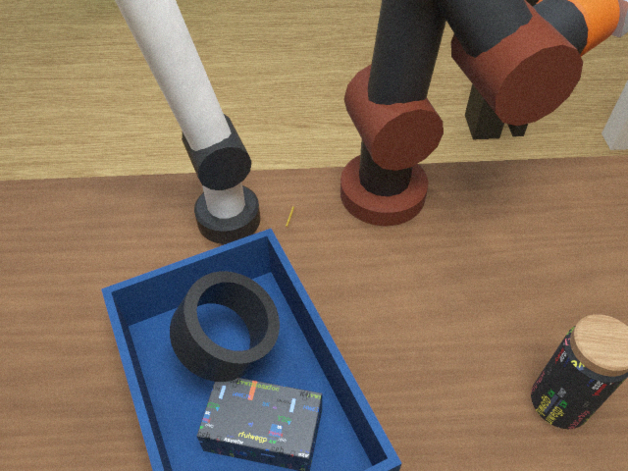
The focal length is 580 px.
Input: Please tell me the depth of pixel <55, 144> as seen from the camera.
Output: 2242 mm
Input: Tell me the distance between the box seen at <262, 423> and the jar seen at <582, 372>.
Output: 299 mm
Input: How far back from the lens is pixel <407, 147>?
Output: 681 mm
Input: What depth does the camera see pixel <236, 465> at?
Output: 576 mm
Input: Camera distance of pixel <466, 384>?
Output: 632 mm
